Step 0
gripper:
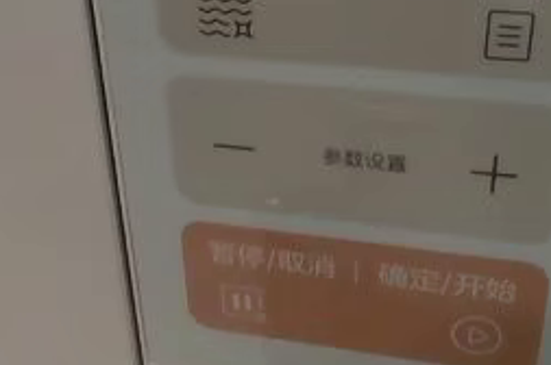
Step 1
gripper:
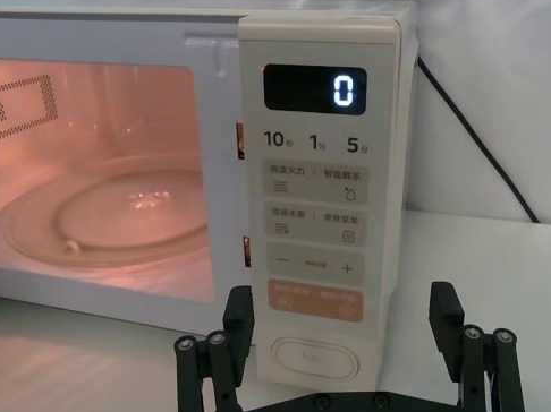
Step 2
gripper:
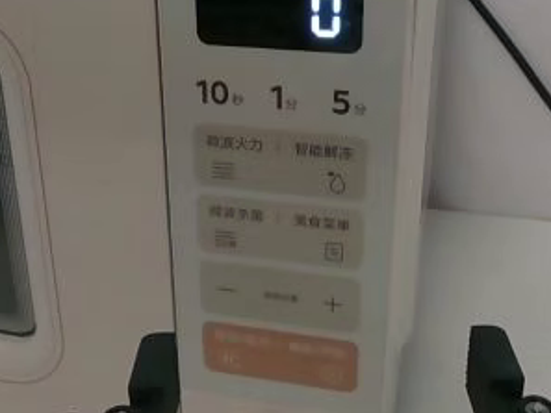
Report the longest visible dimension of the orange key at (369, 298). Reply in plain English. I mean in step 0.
5.8 cm.

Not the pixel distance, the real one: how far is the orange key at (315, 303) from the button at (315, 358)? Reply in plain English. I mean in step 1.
About 4.3 cm, straight-line.

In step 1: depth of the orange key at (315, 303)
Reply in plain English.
Looks like 26.8 cm.

